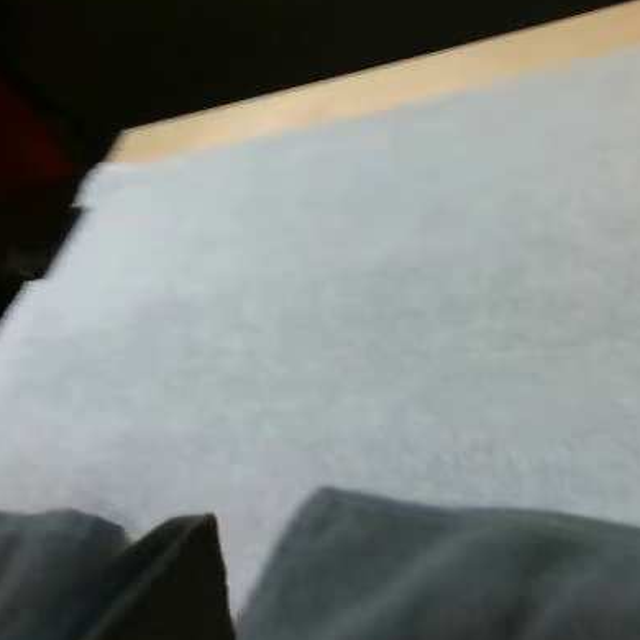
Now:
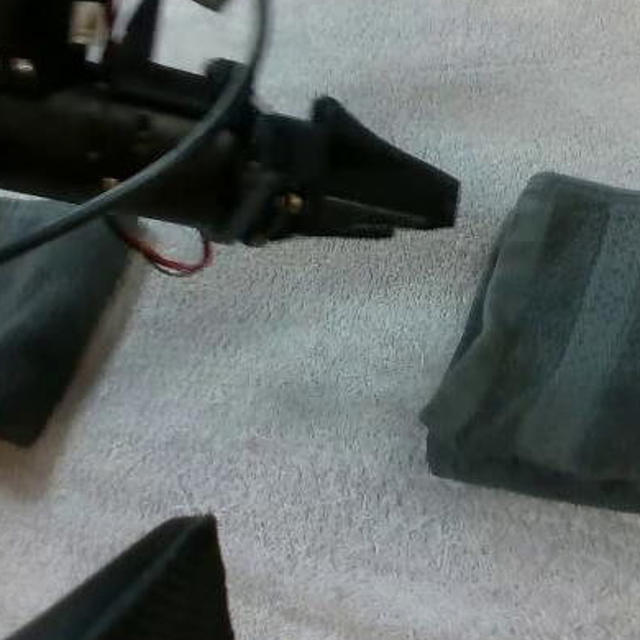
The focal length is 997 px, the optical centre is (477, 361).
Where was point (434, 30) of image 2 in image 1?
[449, 299]
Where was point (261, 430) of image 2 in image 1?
out of view
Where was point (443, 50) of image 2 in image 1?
[460, 322]
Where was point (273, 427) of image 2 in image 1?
out of view
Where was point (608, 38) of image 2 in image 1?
out of view
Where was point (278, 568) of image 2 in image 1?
out of view
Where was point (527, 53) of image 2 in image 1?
[553, 325]
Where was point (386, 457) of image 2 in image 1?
out of view
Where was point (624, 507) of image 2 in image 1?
out of view
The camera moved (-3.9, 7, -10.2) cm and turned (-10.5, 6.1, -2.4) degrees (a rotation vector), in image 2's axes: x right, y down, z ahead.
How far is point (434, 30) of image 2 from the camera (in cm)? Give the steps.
Same point in image 1: (449, 299)
Lens distortion: small
With the camera's turn undone = (449, 299) rotated by (10.5, -6.1, 2.4) degrees = (346, 106)
Parallax in x = 346 - 434 = -88 px
Pixels from centre = 346 - 477 = -131 px
Depth = (focal length * move right - pixels from centre * move ahead) / parallax = (997 * (-3.9) - (-131) * (-10.2)) / (-88) = (-3888.3 - 1336.2) / (-88) = -5224.5 / (-88) = 59.4 cm
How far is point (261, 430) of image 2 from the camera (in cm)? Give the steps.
Same point in image 1: out of view, so can't triangulate
Depth: about 51.4 cm
